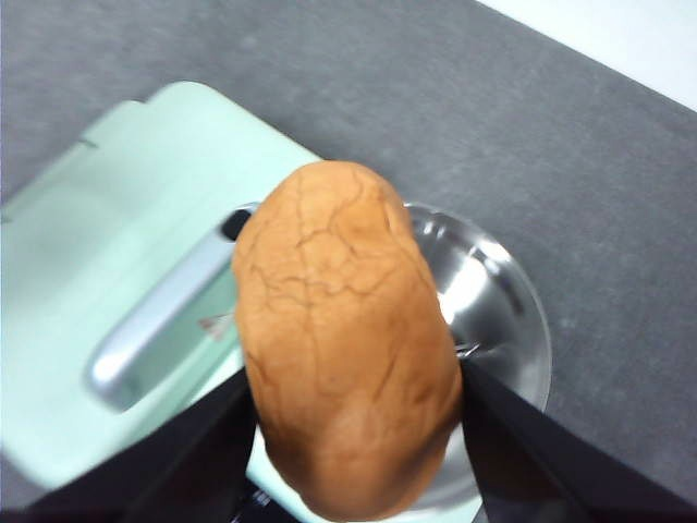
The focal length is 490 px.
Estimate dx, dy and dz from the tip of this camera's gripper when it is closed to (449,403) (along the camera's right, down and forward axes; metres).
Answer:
(0.018, 0.000, -0.022)

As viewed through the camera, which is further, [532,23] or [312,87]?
[532,23]

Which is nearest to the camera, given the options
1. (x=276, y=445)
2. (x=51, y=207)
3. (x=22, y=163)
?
(x=276, y=445)

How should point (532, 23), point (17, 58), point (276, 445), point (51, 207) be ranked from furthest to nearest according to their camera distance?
point (532, 23) → point (17, 58) → point (51, 207) → point (276, 445)

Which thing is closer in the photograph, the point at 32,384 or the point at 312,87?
the point at 32,384

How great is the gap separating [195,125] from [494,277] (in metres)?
0.238

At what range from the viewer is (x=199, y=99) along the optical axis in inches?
14.39

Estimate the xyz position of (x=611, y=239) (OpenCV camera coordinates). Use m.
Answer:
(0.226, -0.018, 0.438)

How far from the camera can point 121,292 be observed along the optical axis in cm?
30.2

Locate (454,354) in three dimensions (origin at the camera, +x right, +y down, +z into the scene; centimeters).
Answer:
(2.1, 2.0, 10.5)

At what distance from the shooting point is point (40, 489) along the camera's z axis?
0.338 meters

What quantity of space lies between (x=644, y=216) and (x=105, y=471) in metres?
0.484

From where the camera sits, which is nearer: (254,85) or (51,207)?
(51,207)

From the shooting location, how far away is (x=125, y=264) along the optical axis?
31.0 centimetres

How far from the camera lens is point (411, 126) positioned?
47.8cm

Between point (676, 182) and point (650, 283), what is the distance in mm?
115

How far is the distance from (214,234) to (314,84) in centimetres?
27.1

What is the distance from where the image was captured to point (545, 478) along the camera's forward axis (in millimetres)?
76

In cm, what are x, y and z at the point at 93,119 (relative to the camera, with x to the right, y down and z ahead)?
(-24.7, -13.2, 46.2)

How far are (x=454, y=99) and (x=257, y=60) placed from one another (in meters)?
0.204

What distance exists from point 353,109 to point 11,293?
0.324 metres

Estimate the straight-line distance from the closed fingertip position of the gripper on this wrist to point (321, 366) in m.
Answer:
0.039

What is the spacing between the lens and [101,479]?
0.074m

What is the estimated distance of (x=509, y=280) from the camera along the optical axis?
0.254m

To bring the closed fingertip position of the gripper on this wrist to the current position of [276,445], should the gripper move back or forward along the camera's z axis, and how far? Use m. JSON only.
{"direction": "back", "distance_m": 0.029}

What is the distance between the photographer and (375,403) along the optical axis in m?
0.087

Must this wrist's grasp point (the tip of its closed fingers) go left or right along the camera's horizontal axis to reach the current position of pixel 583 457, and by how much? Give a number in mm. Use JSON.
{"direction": "right", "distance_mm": 35}
